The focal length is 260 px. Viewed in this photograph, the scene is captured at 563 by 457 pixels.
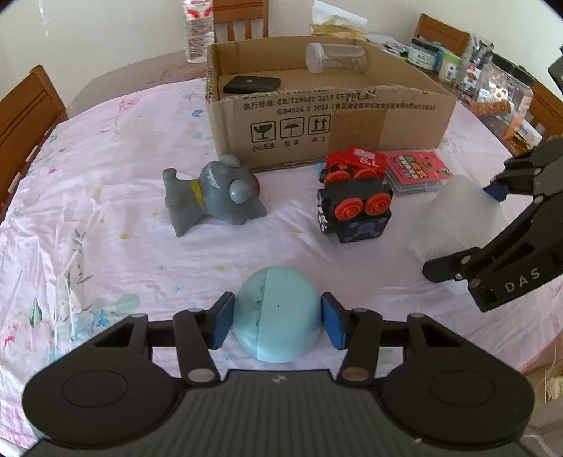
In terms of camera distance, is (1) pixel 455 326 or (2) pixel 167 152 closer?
(1) pixel 455 326

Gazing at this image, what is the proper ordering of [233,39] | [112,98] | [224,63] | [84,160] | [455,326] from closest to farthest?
[455,326] < [84,160] < [224,63] < [112,98] < [233,39]

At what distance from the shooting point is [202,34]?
395mm

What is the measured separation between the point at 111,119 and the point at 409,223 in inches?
16.20

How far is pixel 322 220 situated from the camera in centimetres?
17.7

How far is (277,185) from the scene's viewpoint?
0.729 feet

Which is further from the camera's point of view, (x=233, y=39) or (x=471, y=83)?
(x=233, y=39)

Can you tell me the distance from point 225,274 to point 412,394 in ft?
0.48

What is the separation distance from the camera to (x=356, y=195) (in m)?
0.16

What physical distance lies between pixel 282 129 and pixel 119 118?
272mm

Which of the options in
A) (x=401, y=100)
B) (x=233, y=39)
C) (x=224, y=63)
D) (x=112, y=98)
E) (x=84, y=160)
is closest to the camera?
(x=401, y=100)

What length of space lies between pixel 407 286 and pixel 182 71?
0.52 meters

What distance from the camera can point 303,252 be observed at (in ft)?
0.61

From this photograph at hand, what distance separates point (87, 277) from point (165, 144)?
166 millimetres

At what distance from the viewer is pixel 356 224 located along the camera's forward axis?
172 millimetres

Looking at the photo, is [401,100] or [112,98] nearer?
[401,100]

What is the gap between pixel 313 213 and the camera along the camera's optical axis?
0.21 meters

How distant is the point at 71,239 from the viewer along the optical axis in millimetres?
183

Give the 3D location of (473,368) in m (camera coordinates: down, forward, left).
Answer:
(0.037, 0.051, -0.054)

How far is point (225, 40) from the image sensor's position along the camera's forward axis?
97.2 centimetres

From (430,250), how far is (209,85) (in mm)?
214

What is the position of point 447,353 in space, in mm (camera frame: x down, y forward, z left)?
(35, 60, -50)

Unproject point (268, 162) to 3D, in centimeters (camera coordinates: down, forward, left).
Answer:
(-6.5, 22.6, 0.9)
